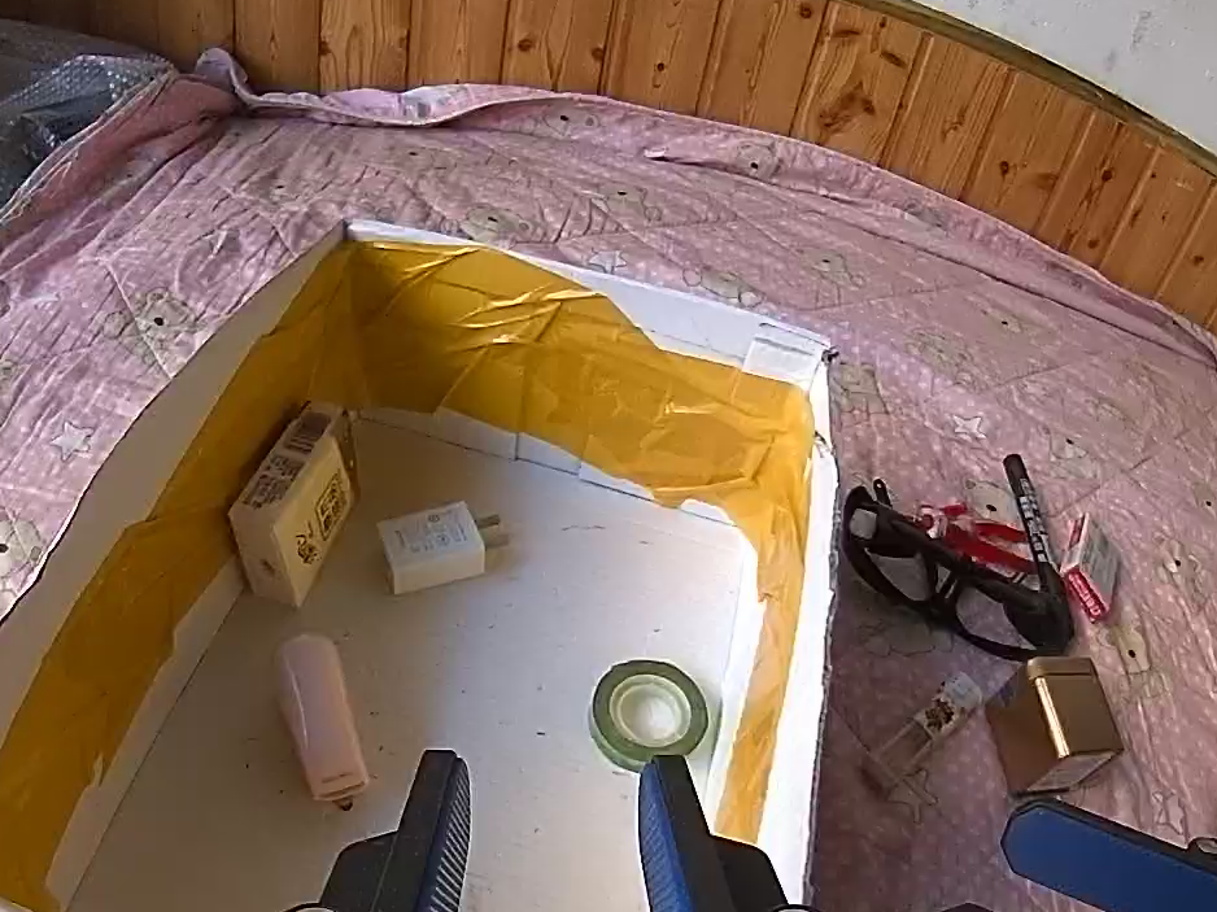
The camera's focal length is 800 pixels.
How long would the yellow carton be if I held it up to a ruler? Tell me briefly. close to 8.5 centimetres
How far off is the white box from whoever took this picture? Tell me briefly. The camera is 22.1 centimetres from the white box.
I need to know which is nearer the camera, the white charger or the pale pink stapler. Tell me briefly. The pale pink stapler is nearer.
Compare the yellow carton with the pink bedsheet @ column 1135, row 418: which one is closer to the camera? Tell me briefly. The yellow carton is nearer the lens.
